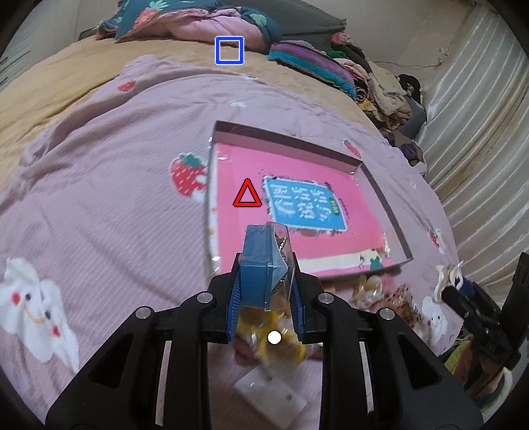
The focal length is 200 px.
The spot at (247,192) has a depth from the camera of 10.1 in.
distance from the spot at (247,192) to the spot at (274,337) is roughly 6.8 in
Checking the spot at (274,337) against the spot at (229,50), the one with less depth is the spot at (274,337).
